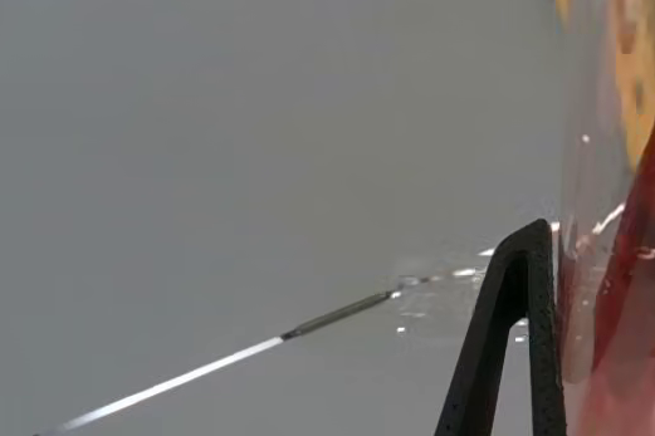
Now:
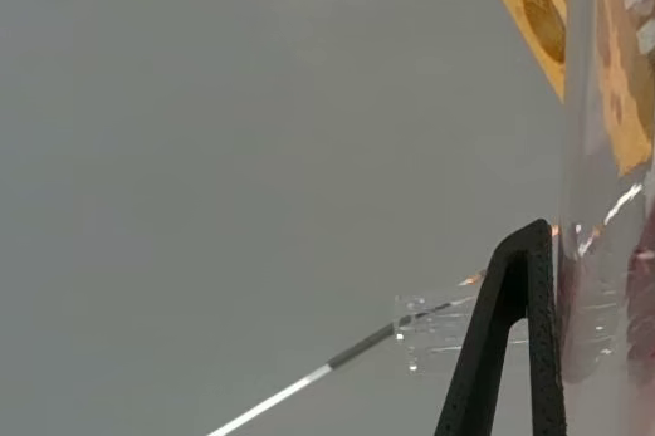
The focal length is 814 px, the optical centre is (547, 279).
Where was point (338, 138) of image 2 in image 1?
[337, 110]
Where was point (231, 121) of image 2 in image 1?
[233, 75]
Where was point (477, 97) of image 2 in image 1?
[479, 92]
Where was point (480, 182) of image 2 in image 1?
[471, 176]
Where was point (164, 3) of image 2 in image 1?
out of view
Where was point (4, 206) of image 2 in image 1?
out of view
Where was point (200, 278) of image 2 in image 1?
[175, 226]
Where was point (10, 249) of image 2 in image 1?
out of view
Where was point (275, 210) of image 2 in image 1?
[263, 170]
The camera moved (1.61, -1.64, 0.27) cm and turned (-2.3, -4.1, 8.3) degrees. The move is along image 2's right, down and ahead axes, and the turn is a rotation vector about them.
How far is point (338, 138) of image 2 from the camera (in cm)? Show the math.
Match in image 1: (337, 110)
Lens distortion: small
Without the rotation = (337, 110) rotated by (2.3, 4.1, -8.3) degrees = (372, 107)
Shift in x = 372 - 338 = 34 px
Pixels from centre = 372 - 547 = -175 px
Depth = (focal length * move right - pixels from centre * move ahead) / shift = (814 * 1.61 - (-175) * 0.27) / 34 = (1310.54 - (-47.25)) / 34 = 1357.79 / 34 = 39.9 cm
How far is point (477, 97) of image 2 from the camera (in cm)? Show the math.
Match in image 1: (479, 92)
Lens distortion: small
Without the rotation = (479, 92) rotated by (2.3, 4.1, -8.3) degrees = (508, 66)
Shift in x = 508 - 477 = 31 px
Pixels from centre = 508 - 547 = -39 px
Depth = (focal length * move right - pixels from centre * move ahead) / shift = (814 * 1.61 - (-39) * 0.27) / 31 = (1310.54 - (-10.53)) / 31 = 1321.07 / 31 = 42.6 cm
